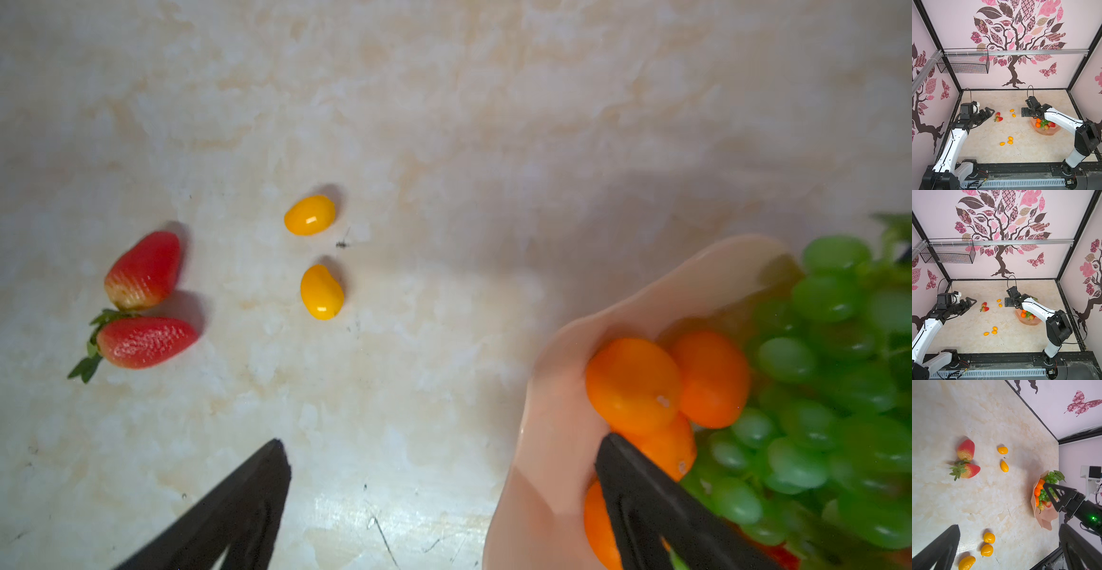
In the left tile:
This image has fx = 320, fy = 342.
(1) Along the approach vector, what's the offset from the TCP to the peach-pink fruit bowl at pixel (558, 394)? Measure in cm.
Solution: 6.2 centimetres from the fingertips.
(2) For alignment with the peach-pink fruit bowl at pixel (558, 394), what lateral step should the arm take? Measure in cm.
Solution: Roughly 5.9 centimetres right.
